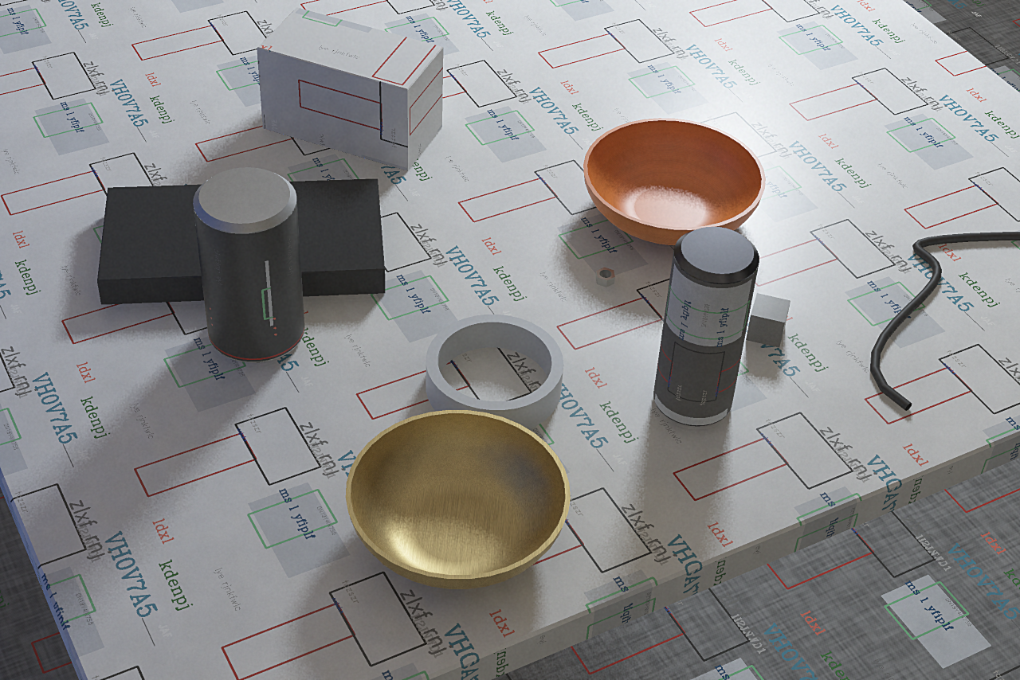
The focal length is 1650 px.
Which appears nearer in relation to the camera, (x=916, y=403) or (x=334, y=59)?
(x=916, y=403)

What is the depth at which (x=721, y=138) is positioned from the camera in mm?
1268

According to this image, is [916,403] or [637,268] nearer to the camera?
[916,403]

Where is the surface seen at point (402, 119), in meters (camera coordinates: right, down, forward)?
(-0.081, -0.167, 1.246)

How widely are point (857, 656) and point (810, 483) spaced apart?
3.331ft

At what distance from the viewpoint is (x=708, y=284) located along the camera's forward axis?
39.45 inches

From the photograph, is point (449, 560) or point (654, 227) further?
point (654, 227)

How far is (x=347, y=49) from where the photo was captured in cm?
126.1

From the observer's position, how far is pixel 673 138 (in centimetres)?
128.1

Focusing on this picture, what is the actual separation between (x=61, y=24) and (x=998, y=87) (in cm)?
80.0

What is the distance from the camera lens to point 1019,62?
2971 mm

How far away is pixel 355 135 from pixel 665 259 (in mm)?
262

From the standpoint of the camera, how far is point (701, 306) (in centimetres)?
101.5

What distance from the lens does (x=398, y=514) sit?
1020mm

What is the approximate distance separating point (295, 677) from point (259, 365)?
0.256m

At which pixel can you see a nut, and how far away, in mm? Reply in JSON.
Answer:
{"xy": [605, 274], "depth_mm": 1196}

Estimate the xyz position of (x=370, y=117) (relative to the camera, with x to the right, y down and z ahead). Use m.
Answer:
(-0.107, -0.170, 1.258)

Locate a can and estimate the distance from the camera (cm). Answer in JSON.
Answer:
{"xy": [250, 263], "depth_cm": 105.3}

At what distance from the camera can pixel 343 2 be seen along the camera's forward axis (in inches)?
57.13
